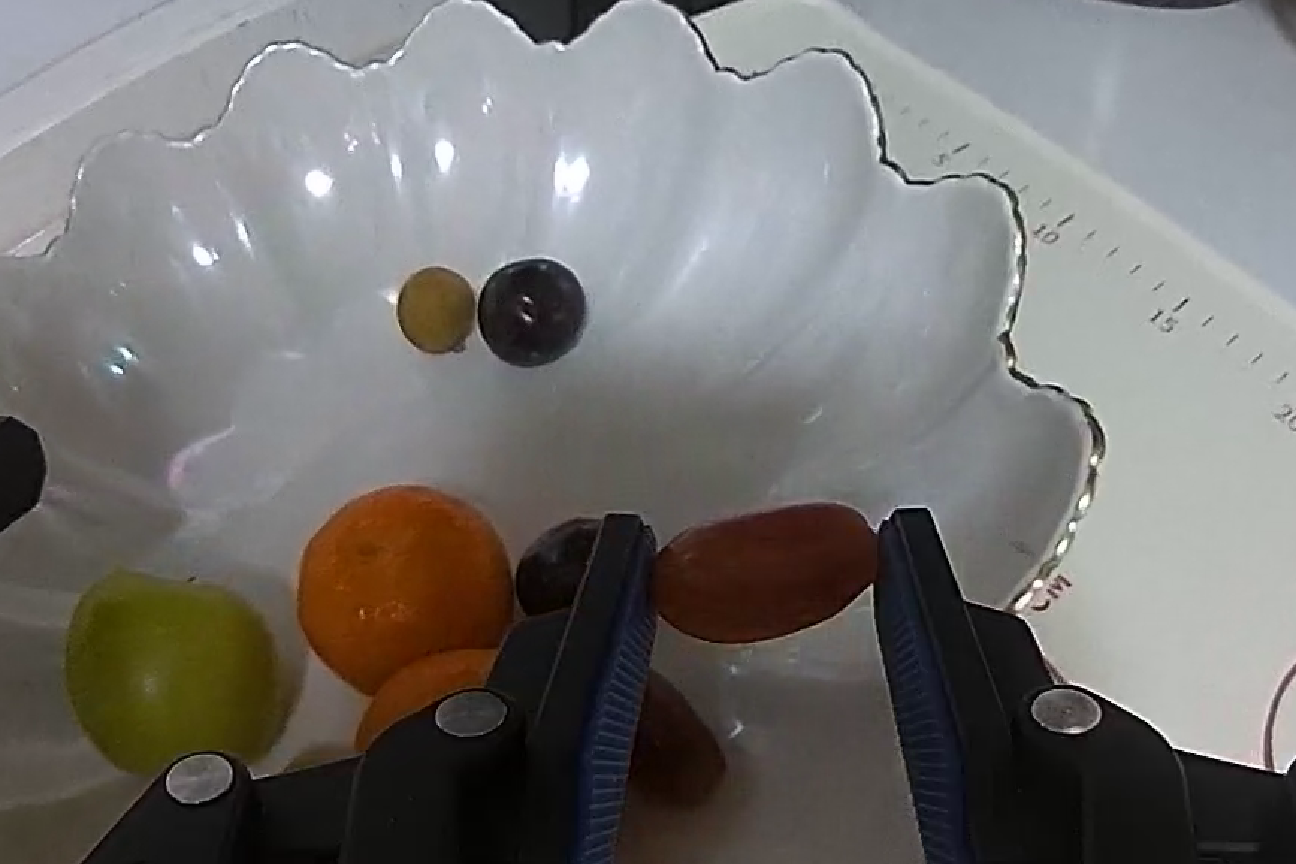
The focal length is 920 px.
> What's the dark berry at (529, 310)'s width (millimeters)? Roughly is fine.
29mm
